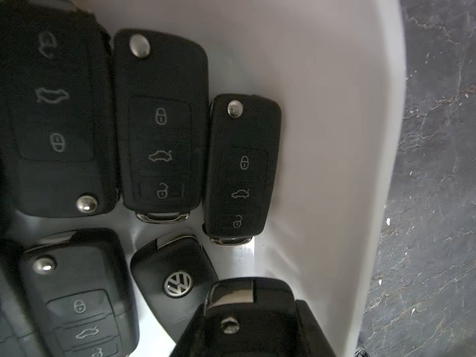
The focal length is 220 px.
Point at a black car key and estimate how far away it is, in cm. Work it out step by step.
Location: (160, 61)
Edge pixels: (117, 126), (206, 126)
Size in the image = 206 − 117 = 89 px
True size ≈ 3.1 cm
Distance from the camera = focal length × true size / size in the image = 220 × 3.1 / 89 = 7.7 cm
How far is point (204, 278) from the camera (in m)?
0.11
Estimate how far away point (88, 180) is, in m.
0.08
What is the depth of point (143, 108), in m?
0.08
